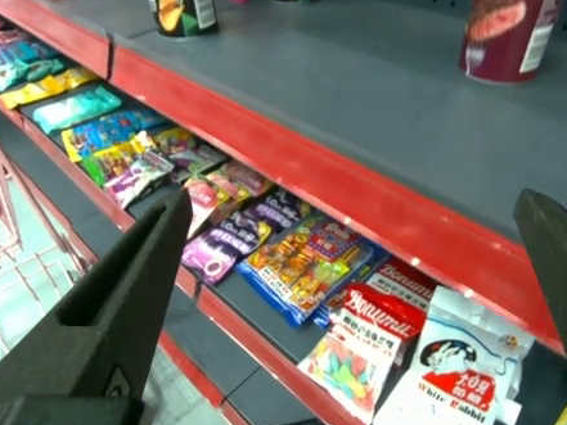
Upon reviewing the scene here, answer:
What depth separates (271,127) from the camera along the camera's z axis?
1.049 feet

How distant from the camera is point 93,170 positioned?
3.271ft

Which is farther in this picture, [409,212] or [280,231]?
[280,231]

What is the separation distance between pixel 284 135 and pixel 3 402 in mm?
262

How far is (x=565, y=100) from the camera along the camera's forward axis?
32.0 cm

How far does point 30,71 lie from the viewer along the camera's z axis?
136.5 cm

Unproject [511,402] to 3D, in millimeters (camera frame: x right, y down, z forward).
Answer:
(294, 246, 522)

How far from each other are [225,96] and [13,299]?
49.44 inches

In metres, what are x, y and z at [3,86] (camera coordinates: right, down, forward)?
(-0.812, -0.367, 1.319)

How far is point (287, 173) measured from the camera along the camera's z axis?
12.51 inches

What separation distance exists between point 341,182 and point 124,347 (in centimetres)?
21.6

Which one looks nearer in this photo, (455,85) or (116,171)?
(455,85)

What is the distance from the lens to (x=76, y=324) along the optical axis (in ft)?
0.27

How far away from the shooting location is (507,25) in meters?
0.31

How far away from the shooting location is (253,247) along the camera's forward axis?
0.78 meters

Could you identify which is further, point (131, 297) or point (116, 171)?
point (116, 171)

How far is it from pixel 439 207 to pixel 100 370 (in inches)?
8.07
